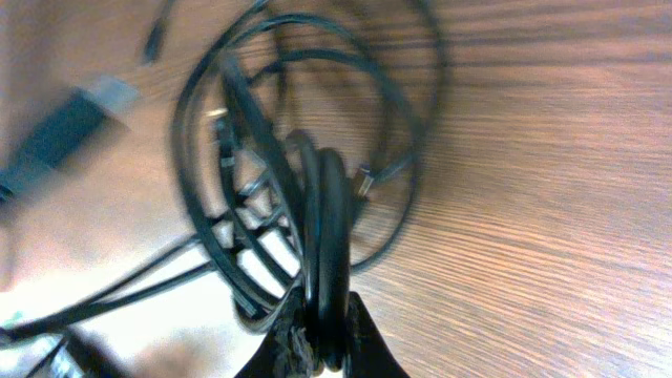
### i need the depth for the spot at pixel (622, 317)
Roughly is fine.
13 centimetres

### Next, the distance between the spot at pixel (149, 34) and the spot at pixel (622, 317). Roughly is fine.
42 centimetres

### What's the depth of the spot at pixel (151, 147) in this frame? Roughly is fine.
35 centimetres

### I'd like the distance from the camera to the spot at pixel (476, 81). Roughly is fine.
16 centimetres

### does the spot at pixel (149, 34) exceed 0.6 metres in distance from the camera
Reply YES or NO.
NO

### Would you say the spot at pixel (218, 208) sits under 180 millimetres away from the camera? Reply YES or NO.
NO

